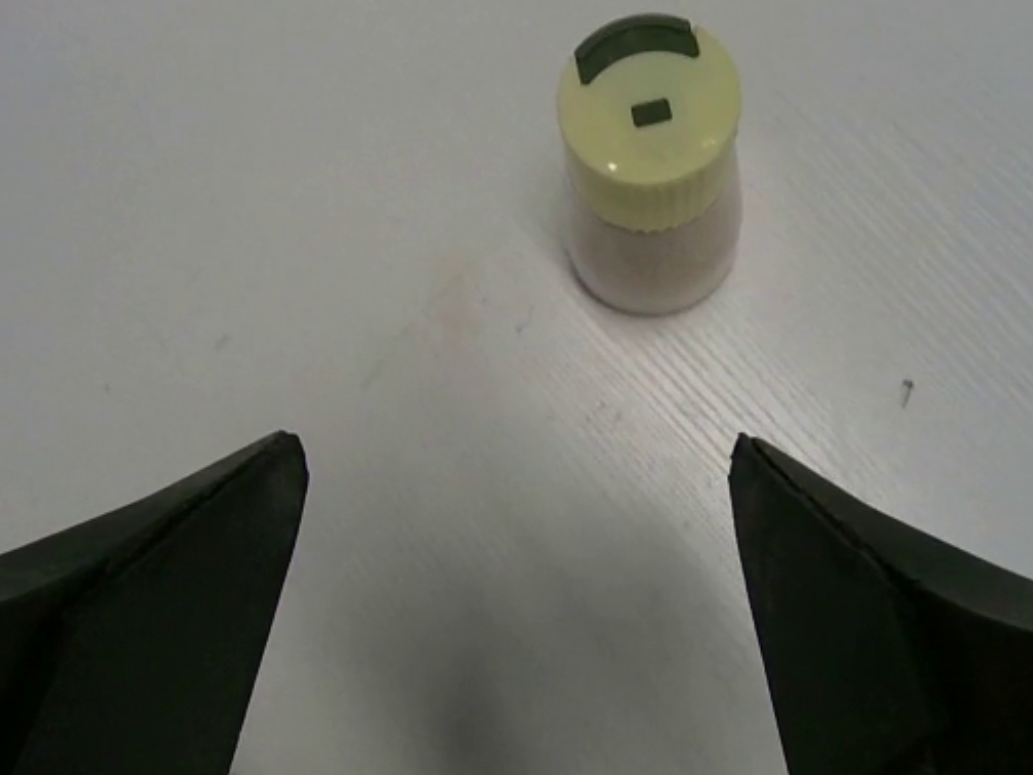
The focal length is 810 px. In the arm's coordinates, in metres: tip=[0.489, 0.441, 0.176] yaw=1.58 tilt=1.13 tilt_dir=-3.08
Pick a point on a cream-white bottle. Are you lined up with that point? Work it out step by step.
Cream-white bottle: pixel (646, 87)
Going straight down, the gripper lands at: (581, 506)
Gap right in the picture ≈ 0.026 m
Gap up in the picture ≈ 0.095 m
Picture right, in the arm's axes = (cos(yaw), sin(yaw)) = (cos(1.58), sin(1.58)) = (-0.009, 1.000)
Picture up, in the arm's axes = (-sin(yaw), cos(yaw)) = (-1.000, -0.009)
Move = gap right * picture right + gap up * picture up = 0.026 * (-0.009, 1.000) + 0.095 * (-1.000, -0.009) = (-0.095, 0.025) m
Goal = tip + move = (0.489, 0.441) + (-0.095, 0.025) = (0.394, 0.466) m
Length of the move = sqrt((-0.095)^2 + 0.025^2) = 0.098 m
Lined up (within 0.02 m)? 0.098 >= 0.02, so no
